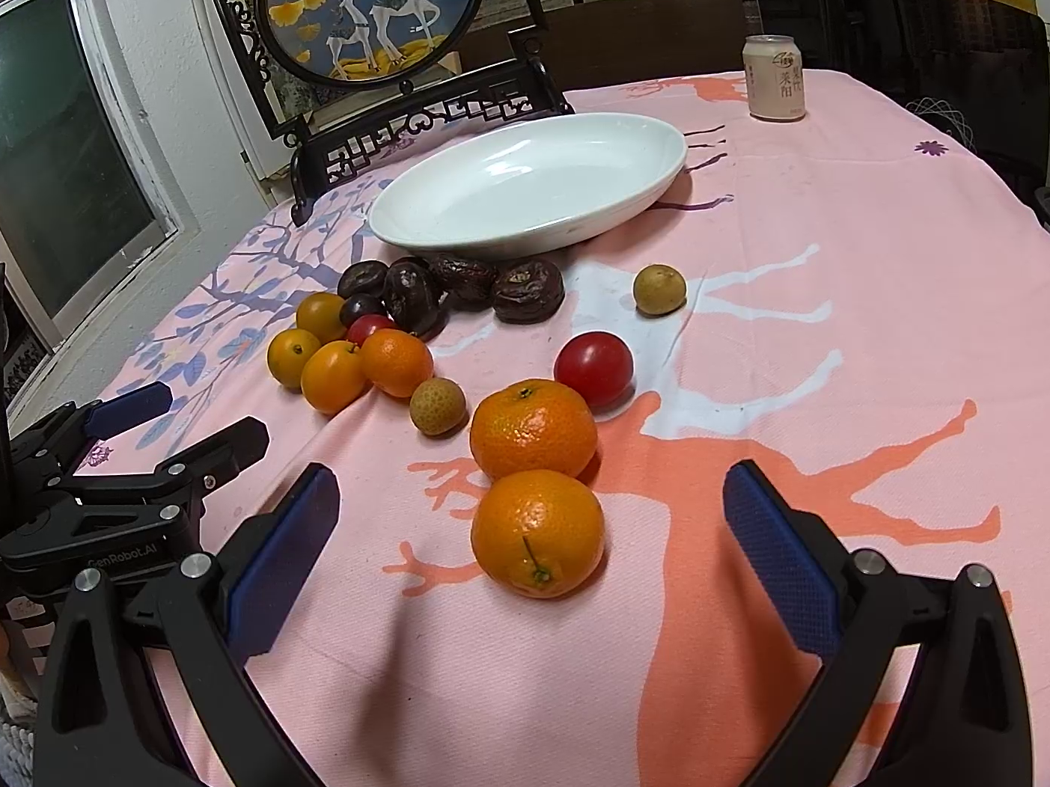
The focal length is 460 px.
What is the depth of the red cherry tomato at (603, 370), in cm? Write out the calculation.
Real span ≈ 3.0 cm
Edge pixels: (567, 343), (626, 388)
Span in the image = √((626 - 567)² + (388 - 343)²) = 74 px
Distance from the camera = focal length · real span / span in the image = 460 · 3.0 / 74 = 18.6 cm
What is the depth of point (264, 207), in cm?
134.4
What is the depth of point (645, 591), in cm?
12.5
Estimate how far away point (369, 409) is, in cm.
22.6
